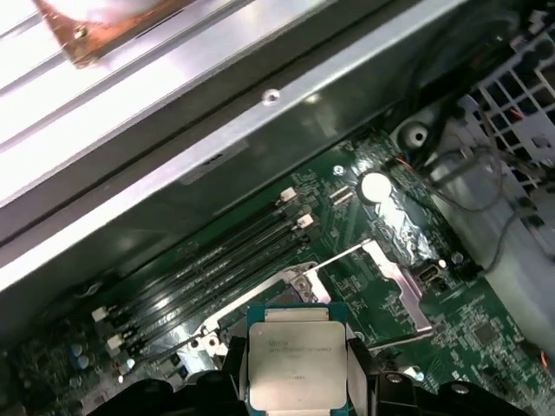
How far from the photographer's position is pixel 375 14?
0.092 metres

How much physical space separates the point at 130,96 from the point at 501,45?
0.837 feet

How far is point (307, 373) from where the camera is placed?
0.145 m

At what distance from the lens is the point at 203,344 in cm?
22.7

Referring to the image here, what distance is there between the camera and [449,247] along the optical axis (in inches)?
9.24

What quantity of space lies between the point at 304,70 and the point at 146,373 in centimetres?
22.2

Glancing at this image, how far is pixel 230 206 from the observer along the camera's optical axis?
234mm

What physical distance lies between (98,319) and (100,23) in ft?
0.734

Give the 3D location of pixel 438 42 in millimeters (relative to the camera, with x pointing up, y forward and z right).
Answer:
(74, 148, 70)

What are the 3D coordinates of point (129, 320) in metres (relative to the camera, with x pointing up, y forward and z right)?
(-0.073, 0.229, -0.100)

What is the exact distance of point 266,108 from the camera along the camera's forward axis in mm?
91

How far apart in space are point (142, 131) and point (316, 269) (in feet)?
0.547

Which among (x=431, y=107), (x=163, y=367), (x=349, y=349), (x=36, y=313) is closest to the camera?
(x=349, y=349)

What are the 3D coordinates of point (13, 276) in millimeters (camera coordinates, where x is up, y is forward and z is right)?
(-17, 88, -69)

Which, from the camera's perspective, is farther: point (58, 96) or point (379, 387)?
point (58, 96)

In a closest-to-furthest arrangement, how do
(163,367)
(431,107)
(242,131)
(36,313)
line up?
1. (242,131)
2. (36,313)
3. (163,367)
4. (431,107)

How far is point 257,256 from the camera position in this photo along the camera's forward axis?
0.232m

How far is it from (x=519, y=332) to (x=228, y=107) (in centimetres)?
24.9

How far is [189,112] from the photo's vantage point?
0.294 feet

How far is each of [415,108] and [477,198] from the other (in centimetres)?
8.1

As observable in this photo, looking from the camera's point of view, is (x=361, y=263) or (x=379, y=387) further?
(x=361, y=263)

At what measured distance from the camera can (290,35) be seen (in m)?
0.091

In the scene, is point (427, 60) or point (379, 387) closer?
point (379, 387)
